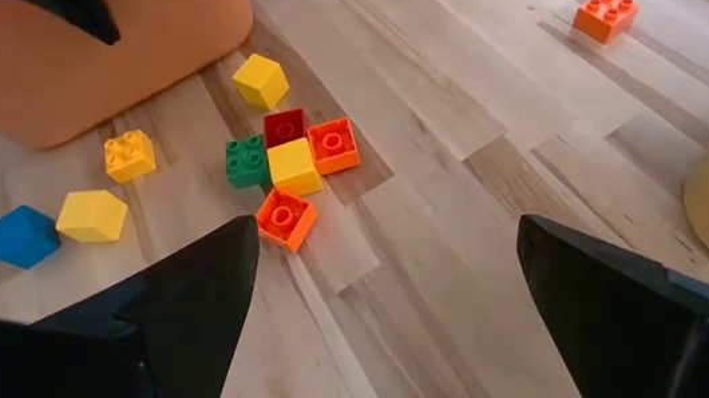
Query: If I put my fingers on the left side of the small yellow brick at (x=258, y=76), from the camera's view, are they between the small yellow brick at (x=258, y=76) and the yellow block at (x=90, y=223)?
Result: yes
Query: If you spun the picture half a turn, which of the small yellow brick at (x=258, y=76) or the yellow block at (x=90, y=223) would sit higher in the frame?
Result: the yellow block
Query: Suppose a caption reads 'the small yellow brick at (x=258, y=76) appears on the right side of the yellow block at (x=90, y=223)'. Is the caption correct?
Result: yes
Query: Reading the picture upward from its lower edge, which comes last, the small yellow brick at (x=258, y=76) or the yellow block at (x=90, y=223)?
Result: the small yellow brick
